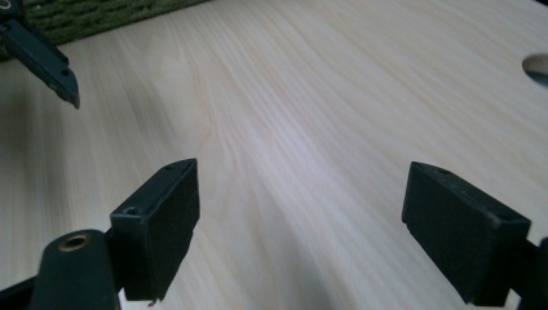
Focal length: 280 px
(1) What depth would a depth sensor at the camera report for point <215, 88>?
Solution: 22.5 centimeters
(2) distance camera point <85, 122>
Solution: 21.2 centimeters
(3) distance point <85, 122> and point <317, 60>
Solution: 19.1 centimeters
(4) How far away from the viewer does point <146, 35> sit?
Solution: 26.9 centimeters
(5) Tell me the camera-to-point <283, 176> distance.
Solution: 18.0 centimeters
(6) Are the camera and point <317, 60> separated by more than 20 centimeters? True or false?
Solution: true
